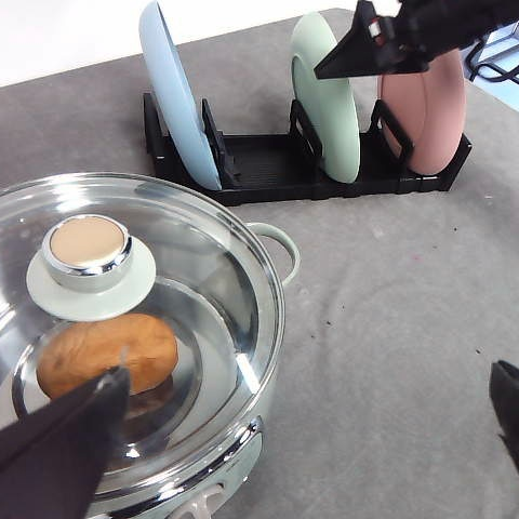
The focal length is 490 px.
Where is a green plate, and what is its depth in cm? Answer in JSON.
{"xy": [324, 91], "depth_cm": 51.0}
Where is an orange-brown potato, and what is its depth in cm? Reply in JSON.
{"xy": [109, 355], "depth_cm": 33.8}
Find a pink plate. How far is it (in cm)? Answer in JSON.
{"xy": [422, 108], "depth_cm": 58.9}
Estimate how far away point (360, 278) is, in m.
0.57
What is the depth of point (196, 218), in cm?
39.8
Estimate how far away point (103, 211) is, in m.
0.39
